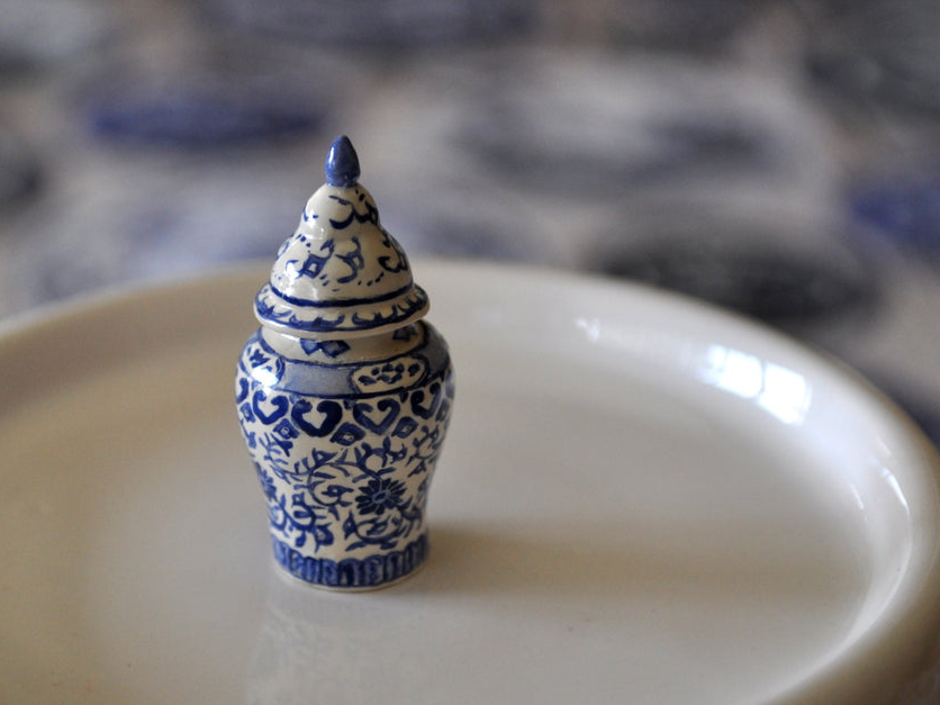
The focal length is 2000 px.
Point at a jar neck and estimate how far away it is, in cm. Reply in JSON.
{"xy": [345, 345], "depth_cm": 15.6}
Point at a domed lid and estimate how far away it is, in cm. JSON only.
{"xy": [339, 265], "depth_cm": 15.5}
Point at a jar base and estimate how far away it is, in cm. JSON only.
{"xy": [352, 567], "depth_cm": 16.3}
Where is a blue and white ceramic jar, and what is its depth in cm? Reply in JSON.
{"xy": [344, 392], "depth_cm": 15.5}
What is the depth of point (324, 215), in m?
0.156
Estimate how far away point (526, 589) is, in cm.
16.4
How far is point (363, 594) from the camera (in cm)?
16.4
